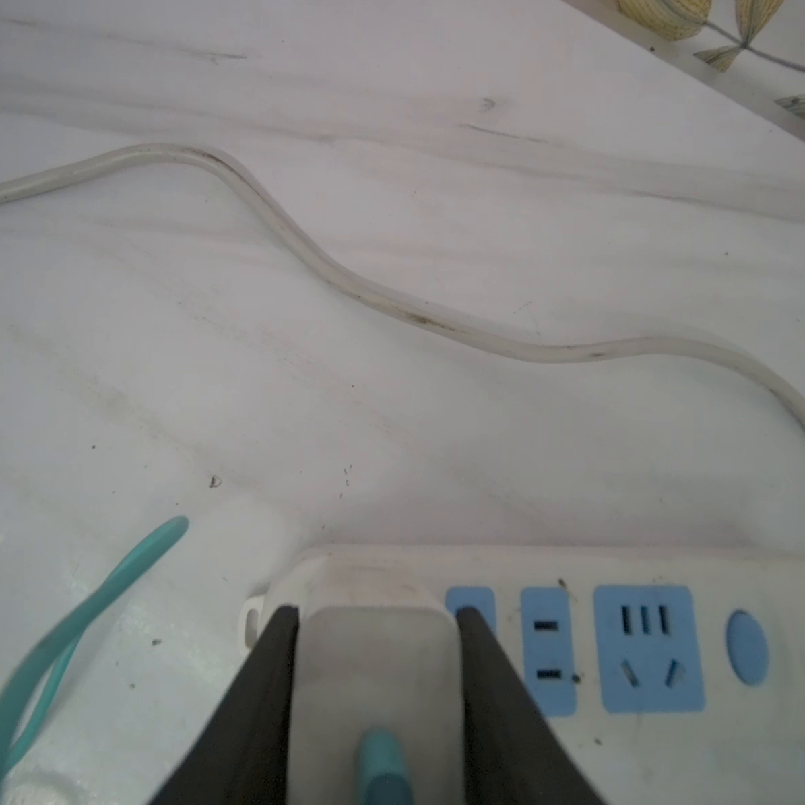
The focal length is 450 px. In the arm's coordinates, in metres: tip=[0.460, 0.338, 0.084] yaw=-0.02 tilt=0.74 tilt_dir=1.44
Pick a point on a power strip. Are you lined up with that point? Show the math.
Power strip: at (653, 643)
Spot straight below the gripper: (358, 589)
Error right in the image ~ 0.094 m
Error up in the image ~ -0.012 m
Image right, in the arm's axes = (cos(yaw), sin(yaw)) = (cos(-0.02), sin(-0.02)) = (1.000, -0.020)
Image up, in the arm's axes = (-sin(yaw), cos(yaw)) = (0.020, 1.000)
Move = error right * image right + error up * image up = 0.094 * (1.000, -0.020) + (-0.012) * (0.020, 1.000) = (0.094, -0.014) m
Target = tip + move = (0.460, 0.338) + (0.094, -0.014) = (0.554, 0.324) m
Distance to move = sqrt(0.094**2 + (-0.014)**2) = 0.095 m
Lined up (within 0.02 m)? 0.095 >= 0.02, so no
